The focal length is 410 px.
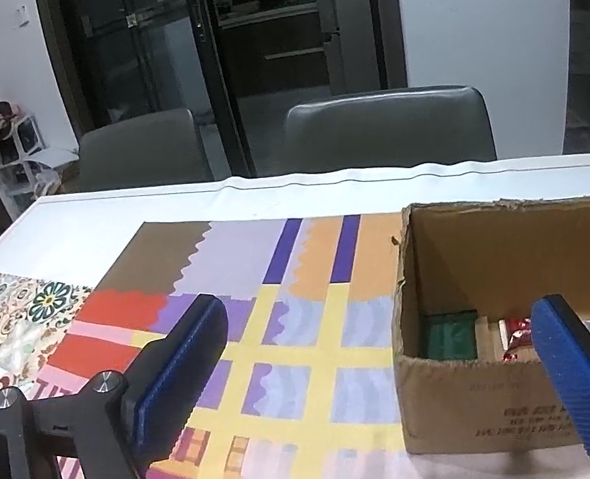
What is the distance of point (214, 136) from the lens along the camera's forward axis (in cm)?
175.5

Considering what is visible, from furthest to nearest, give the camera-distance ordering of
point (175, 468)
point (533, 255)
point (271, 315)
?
point (271, 315), point (175, 468), point (533, 255)

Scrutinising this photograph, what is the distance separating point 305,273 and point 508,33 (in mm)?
1131

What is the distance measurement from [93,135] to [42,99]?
1194 millimetres

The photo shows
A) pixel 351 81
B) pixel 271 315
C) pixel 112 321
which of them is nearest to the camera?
pixel 271 315

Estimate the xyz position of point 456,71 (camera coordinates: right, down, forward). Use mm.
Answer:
(534, -566, 1204)

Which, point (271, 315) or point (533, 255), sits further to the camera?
point (271, 315)

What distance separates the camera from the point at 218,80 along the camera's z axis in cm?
152.9

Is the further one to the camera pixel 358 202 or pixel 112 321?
pixel 358 202

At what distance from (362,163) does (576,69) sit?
3.201m

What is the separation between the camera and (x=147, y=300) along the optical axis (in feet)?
1.752

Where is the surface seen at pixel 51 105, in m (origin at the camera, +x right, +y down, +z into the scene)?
(-1.263, -0.603, 1.695)

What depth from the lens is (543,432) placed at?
8.89 inches

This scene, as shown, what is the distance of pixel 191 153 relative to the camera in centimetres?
86.4

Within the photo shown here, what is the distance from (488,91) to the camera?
121.5 cm

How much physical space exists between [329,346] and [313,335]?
25 millimetres

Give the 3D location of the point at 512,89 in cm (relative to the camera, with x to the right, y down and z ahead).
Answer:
(74.3, -51.8, 118.5)

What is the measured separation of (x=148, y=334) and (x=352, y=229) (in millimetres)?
308

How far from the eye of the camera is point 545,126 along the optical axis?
123.2cm

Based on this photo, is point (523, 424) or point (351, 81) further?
point (351, 81)

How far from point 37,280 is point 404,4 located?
126.1 cm

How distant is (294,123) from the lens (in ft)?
2.314

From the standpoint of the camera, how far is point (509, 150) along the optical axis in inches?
52.45
